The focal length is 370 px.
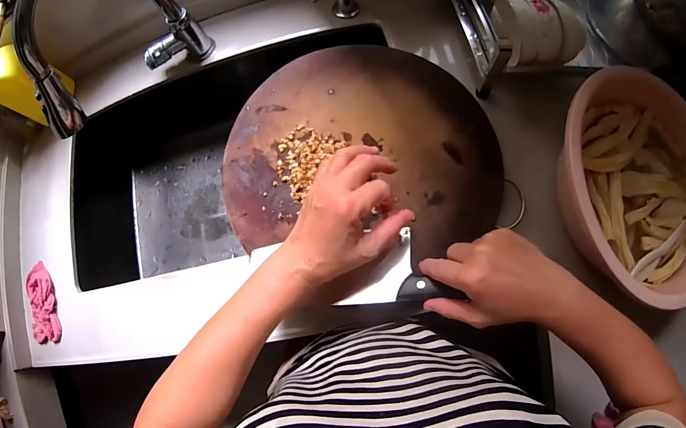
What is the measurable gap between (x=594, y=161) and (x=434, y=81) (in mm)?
246

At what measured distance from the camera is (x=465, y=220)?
446mm

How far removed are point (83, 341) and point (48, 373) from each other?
214 mm

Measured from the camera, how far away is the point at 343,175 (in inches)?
12.56

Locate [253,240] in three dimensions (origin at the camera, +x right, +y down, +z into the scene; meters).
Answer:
(-0.115, 0.033, 0.463)

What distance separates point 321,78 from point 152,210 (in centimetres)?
51.4

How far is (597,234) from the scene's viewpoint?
341 millimetres

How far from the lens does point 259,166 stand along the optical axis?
0.480 metres

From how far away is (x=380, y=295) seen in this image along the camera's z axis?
0.345 metres

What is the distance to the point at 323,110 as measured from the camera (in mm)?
488

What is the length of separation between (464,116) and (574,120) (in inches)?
5.99

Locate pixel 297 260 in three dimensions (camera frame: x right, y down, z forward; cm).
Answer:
(-3.9, 4.0, 31.5)

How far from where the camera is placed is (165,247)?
0.740 meters

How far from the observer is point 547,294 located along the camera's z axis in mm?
263

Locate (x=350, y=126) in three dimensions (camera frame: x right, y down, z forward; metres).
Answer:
(0.010, -0.116, 0.479)

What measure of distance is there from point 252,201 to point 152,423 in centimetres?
30.2

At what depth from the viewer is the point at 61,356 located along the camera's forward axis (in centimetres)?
49.0
